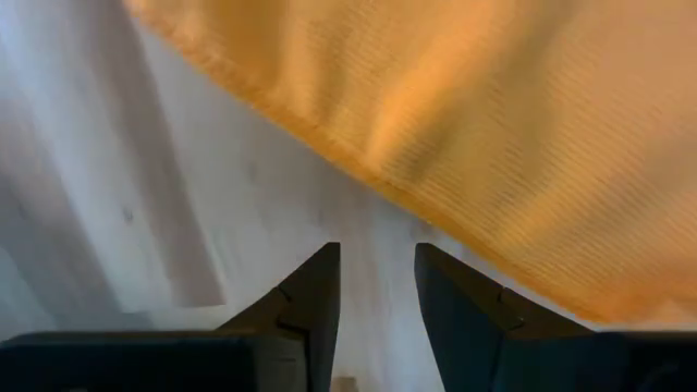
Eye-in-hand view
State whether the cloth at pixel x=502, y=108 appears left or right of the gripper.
right

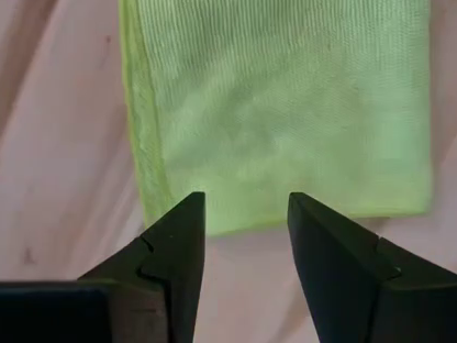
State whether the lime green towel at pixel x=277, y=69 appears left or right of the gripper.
right

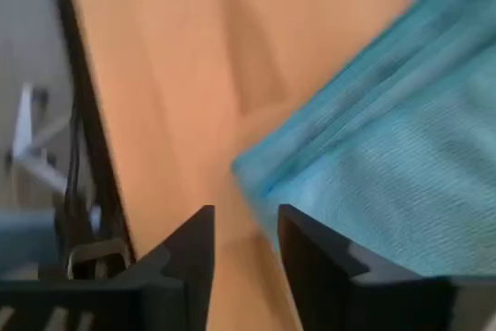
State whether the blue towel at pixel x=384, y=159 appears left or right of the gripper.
right

